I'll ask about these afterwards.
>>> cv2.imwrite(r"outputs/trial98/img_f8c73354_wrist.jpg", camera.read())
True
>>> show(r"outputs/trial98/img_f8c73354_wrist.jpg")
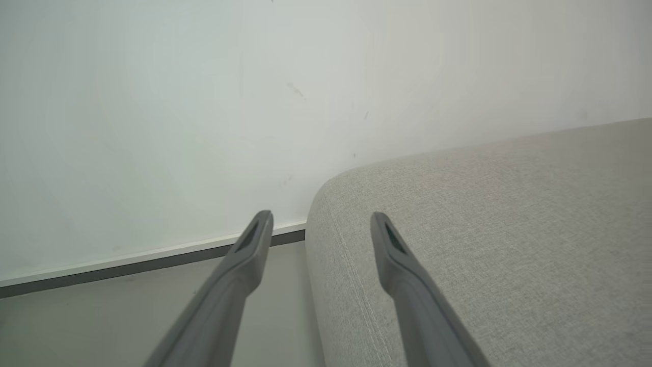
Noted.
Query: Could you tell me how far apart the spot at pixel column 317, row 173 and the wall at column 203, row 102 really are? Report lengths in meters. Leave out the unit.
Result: 0.300
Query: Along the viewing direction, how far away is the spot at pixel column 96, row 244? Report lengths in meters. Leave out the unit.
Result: 0.634
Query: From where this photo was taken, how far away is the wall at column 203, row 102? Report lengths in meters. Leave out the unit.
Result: 0.515
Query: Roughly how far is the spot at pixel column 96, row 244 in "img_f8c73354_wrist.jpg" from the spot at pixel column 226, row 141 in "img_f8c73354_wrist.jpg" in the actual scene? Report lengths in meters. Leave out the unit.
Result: 0.456
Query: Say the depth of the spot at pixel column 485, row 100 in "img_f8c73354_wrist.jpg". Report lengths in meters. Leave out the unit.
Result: 0.627
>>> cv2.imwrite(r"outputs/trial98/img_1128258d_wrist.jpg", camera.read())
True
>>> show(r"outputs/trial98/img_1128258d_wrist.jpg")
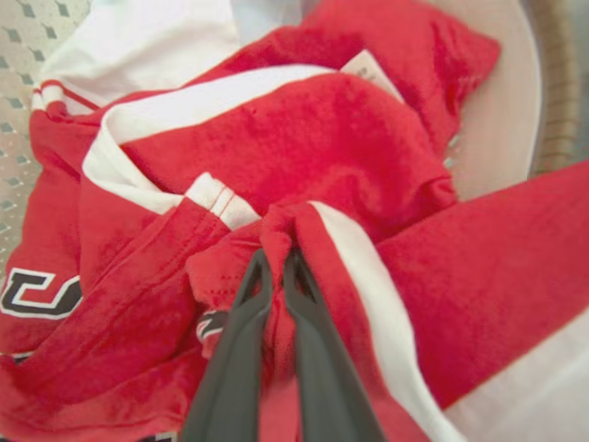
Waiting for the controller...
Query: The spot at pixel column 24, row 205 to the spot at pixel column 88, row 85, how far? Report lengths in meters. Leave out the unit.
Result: 0.075
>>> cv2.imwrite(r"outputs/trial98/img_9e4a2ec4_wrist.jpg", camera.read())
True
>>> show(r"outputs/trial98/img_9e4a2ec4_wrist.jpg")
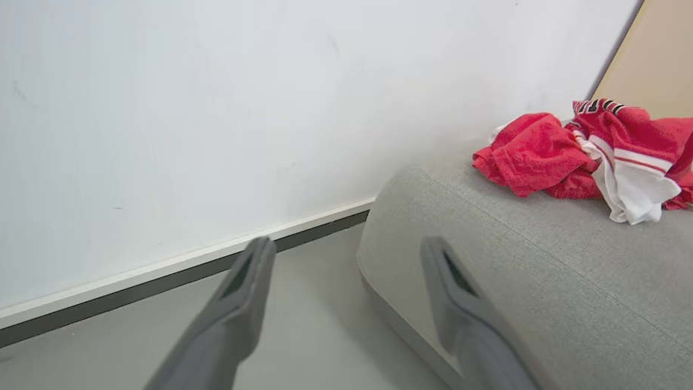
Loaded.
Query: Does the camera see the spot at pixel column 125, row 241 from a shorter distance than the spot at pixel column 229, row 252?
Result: Yes
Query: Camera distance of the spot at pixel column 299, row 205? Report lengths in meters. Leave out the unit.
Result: 0.760
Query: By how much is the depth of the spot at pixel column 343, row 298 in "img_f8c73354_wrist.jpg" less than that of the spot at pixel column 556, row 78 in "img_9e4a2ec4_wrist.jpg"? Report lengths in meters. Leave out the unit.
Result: 0.982
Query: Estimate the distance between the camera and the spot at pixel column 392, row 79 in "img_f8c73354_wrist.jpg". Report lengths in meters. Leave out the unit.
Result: 0.564
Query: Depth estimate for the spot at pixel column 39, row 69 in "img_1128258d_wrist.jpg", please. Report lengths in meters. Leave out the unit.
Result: 0.135
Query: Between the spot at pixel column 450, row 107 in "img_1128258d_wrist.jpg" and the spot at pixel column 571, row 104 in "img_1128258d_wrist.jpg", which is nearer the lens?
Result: spot at pixel column 571, row 104 in "img_1128258d_wrist.jpg"
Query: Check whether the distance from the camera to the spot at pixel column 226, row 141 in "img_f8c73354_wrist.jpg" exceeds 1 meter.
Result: No
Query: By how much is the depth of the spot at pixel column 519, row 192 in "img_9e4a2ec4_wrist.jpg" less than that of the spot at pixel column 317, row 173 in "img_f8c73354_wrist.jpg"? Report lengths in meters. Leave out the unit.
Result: 0.188
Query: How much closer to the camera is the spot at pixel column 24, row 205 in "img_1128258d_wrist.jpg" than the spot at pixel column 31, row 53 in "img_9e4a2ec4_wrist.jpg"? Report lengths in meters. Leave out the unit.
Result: 0.219
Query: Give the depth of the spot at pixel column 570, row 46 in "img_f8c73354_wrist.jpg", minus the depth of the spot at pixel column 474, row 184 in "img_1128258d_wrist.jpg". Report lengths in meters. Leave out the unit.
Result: 0.445
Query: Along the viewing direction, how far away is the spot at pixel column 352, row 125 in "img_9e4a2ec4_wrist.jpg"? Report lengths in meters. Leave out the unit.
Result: 0.741
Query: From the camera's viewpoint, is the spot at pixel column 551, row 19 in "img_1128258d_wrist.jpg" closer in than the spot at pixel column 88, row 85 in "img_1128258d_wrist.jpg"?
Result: Yes
